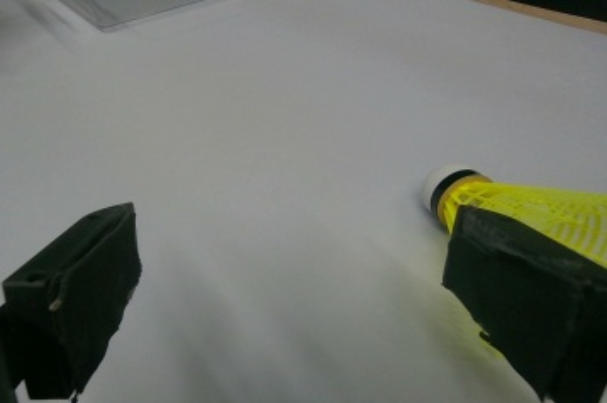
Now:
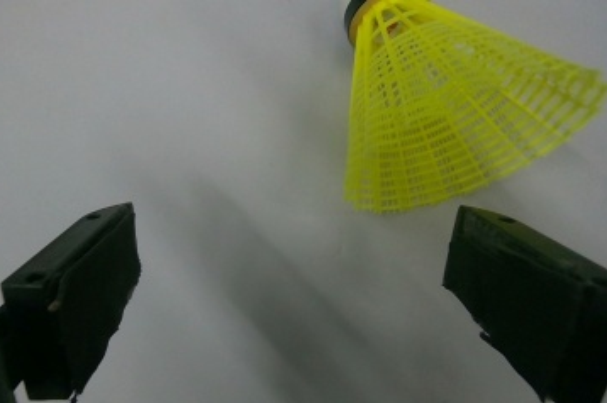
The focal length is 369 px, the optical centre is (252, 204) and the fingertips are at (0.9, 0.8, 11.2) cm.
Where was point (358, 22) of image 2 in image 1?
[443, 206]
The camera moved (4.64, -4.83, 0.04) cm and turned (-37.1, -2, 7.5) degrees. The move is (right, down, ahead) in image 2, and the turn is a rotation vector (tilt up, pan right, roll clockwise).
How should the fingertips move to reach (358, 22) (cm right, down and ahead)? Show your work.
Same point in image 1: (443, 206)
Lens distortion: small
Corrected for the turn = (443, 206) rotated by (37.1, 2, -7.5) degrees = (496, -114)
Disparity in x = 496 − 358 = 138 px
Pixels from centre = 496 − 252 = 244 px
Depth = (focal length × move right − pixels from centre × move ahead) ÷ disparity = (369 × 4.64 − 244 × 0.04) ÷ 138 = (1712.16 − 9.76) ÷ 138 = 1702.4 ÷ 138 = 12.3 cm
Right of the camera = (x − centre x) × depth ÷ focal length = (358 − 252) × 12.3 ÷ 369 = 3.5 cm
Down from the camera = (y − centre y) × depth ÷ focal length = (22 − 204) × 12.3 ÷ 369 = -6.1 cm
Offset = (right, down, depth) − fingertips = (3.5, -6.1, 12.3) − (0.9, 0.8, 11.2) = (2.6, -6.9, 1.1) cm
Is that point where the fingertips would close? no
